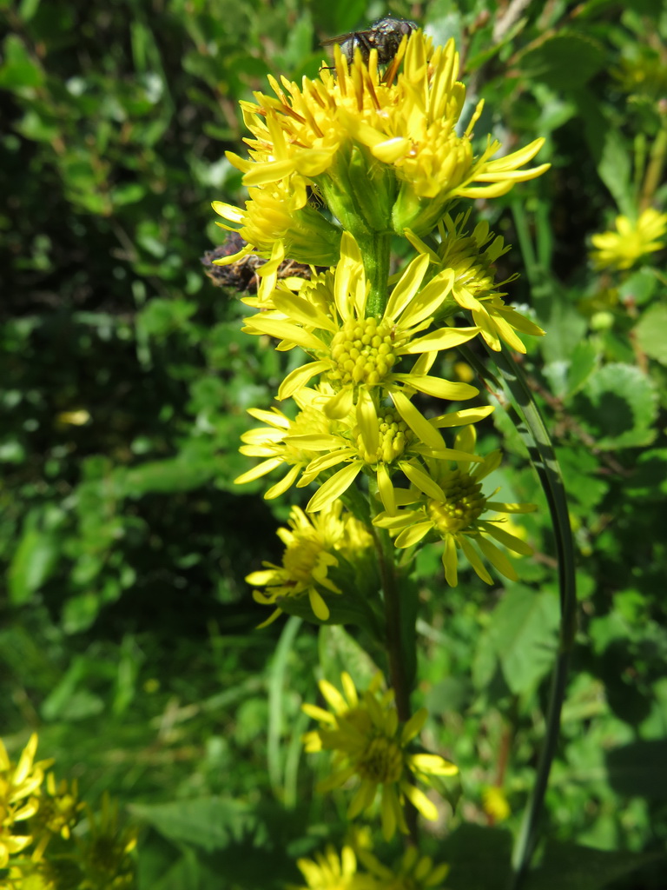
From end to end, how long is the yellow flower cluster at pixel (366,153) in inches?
0.8 in
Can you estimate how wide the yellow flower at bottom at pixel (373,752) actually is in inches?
0.6 in
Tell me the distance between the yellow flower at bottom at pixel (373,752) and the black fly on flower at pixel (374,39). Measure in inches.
2.2 in
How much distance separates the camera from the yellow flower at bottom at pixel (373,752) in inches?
2.8 in
